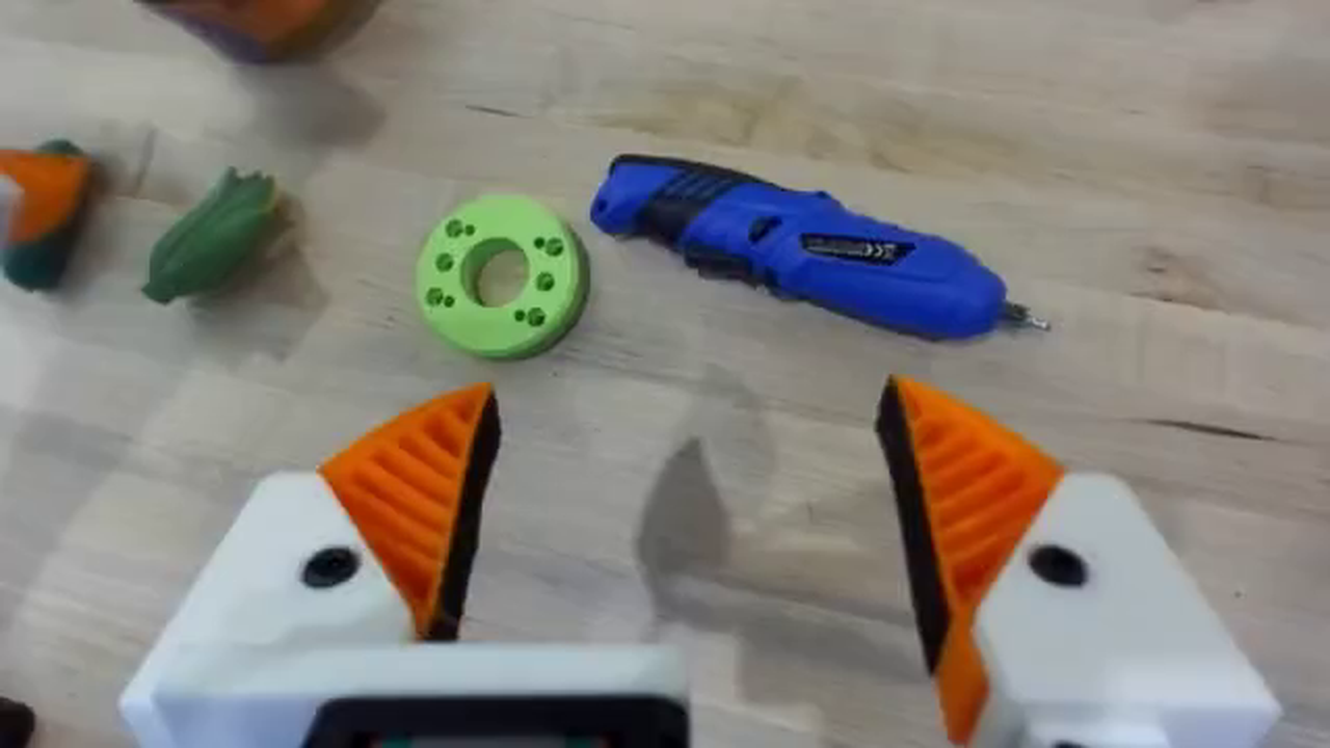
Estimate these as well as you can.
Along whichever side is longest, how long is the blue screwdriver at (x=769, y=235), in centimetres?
22.1 centimetres
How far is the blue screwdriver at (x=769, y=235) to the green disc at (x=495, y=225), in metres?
0.147 metres
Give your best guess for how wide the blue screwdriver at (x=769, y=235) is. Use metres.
0.049 metres
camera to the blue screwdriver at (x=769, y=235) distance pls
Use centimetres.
36.3 centimetres
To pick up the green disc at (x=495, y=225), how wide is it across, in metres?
0.087 metres
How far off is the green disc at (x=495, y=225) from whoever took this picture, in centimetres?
40.5 centimetres
